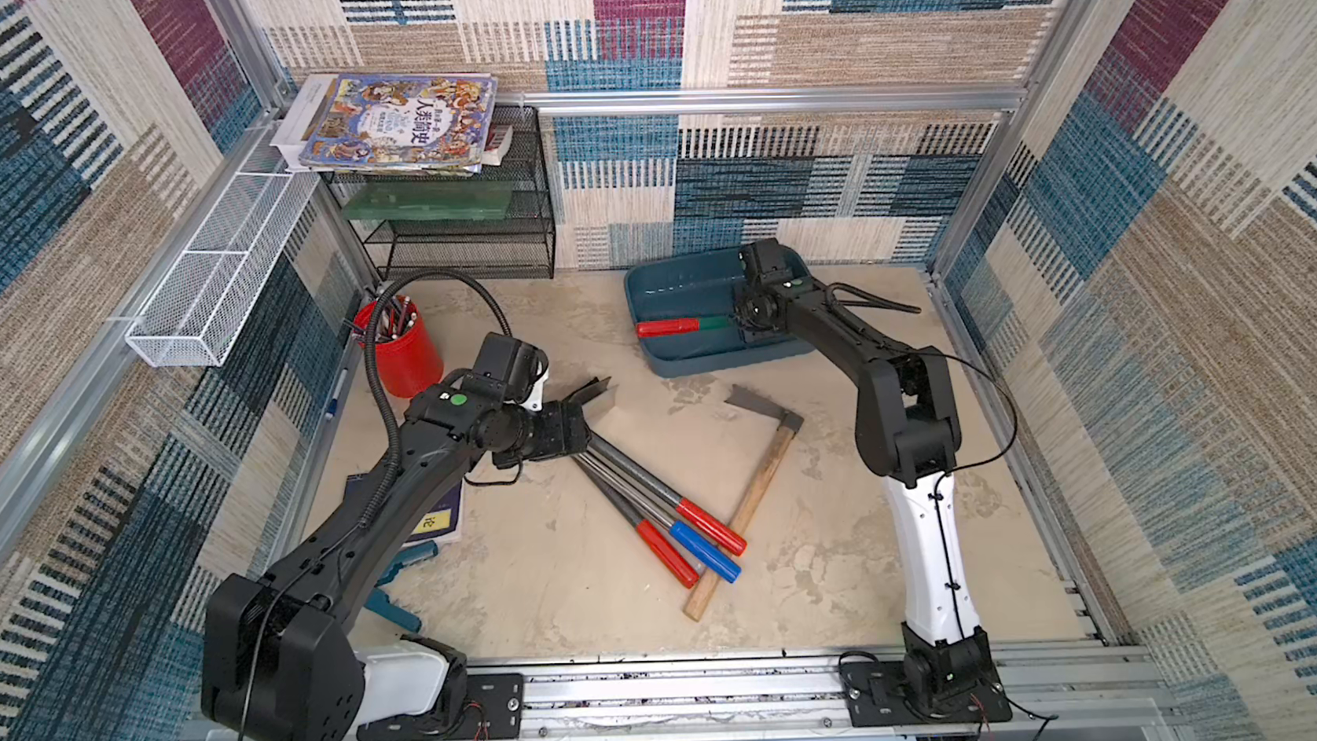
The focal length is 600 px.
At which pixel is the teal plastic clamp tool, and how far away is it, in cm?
(379, 600), 82.0 cm
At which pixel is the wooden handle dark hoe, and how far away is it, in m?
(790, 423), 0.985 m
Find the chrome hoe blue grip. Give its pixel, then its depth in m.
(705, 551), 0.824 m
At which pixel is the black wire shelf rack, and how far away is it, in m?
(405, 250), 1.211 m
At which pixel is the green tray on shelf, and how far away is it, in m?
(372, 199), 1.010 m
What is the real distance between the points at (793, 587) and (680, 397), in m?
0.349
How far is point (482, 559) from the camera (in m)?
0.873
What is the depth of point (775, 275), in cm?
86.9
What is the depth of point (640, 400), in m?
1.046
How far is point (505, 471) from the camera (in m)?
0.768
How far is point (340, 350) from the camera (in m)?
1.170
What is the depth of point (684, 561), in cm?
84.7
